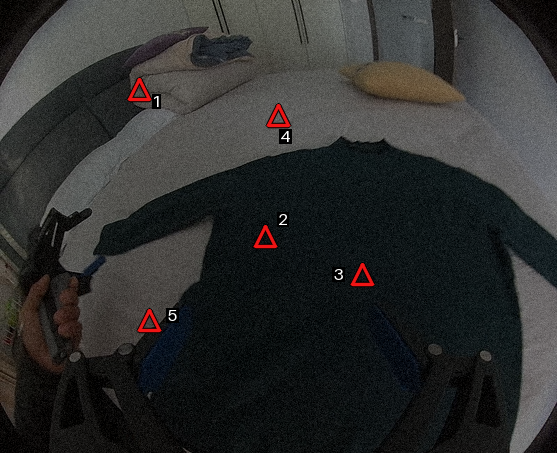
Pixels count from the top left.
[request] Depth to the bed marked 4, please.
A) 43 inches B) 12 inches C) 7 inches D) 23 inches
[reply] D) 23 inches
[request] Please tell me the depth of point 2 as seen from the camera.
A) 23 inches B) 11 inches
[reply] B) 11 inches
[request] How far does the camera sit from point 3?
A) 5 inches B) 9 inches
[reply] B) 9 inches
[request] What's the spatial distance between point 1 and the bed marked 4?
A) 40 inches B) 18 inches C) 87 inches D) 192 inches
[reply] A) 40 inches
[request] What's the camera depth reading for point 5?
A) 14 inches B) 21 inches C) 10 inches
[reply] C) 10 inches
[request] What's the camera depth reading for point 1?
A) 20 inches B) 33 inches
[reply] B) 33 inches
